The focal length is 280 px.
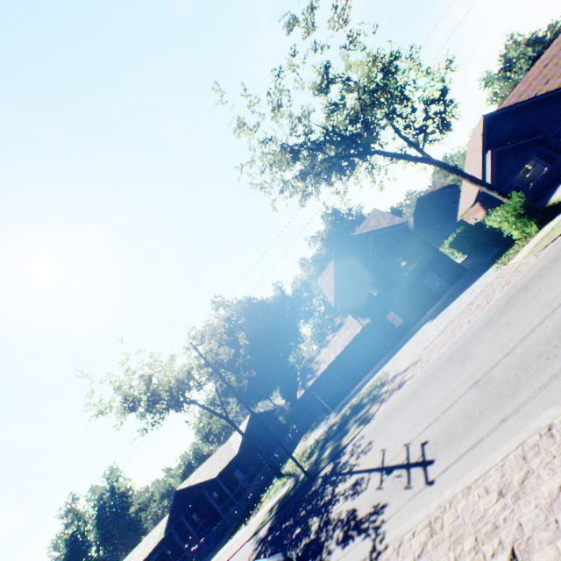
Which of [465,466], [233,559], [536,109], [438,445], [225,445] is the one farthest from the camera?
[225,445]

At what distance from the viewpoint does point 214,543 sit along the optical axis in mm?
28484

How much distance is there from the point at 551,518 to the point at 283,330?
185 ft

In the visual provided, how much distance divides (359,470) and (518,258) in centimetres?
1364

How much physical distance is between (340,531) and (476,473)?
5.68 m

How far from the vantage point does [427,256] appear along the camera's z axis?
83.8 ft

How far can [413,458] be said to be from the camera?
8969 millimetres

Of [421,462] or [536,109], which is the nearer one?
[421,462]

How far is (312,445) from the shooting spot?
80.8ft

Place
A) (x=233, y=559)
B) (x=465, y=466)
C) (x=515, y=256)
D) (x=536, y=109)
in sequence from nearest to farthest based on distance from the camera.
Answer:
(x=465, y=466) < (x=515, y=256) < (x=233, y=559) < (x=536, y=109)

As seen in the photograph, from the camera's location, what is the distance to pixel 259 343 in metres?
58.7

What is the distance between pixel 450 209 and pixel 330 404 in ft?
143

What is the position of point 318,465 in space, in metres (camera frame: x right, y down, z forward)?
(2.40, 11.65, 17.62)

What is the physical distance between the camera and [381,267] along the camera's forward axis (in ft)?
88.7

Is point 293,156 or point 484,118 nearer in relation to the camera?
point 293,156

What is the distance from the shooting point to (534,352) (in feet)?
25.6

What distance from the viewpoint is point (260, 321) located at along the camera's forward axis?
6212 centimetres

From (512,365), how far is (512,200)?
42.0 feet

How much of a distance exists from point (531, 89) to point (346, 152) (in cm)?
2060

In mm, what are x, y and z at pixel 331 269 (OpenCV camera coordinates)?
(6233, -1332, 34094)

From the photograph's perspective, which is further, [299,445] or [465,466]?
[299,445]

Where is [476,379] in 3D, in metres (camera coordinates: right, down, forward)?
(6.55, 3.33, 9.38)

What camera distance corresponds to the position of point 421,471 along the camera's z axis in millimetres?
8086
